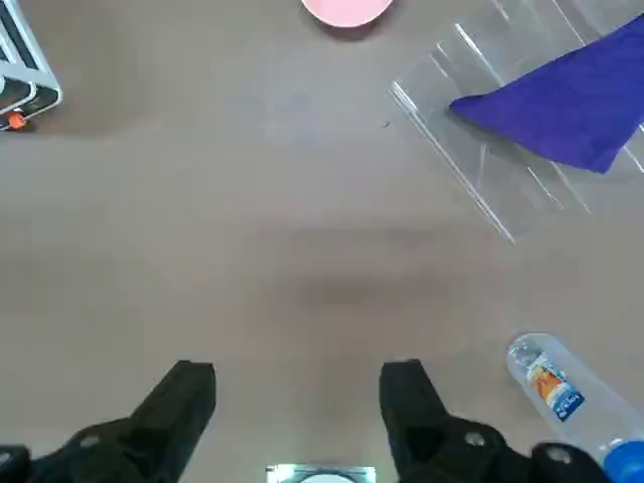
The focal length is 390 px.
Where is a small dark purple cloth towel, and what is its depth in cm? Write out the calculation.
Location: (574, 111)
Edges: (548, 63), (597, 171)
Size in the image = √((597 − 548)² + (171 − 63)²) = 119 px
True size ≈ 14.7 cm
Distance = focal length × true size ÷ size in the image = 390 × 14.7 ÷ 119 = 48.2 cm
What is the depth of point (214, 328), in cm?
64.7
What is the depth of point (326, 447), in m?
0.689
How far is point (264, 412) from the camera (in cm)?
67.9
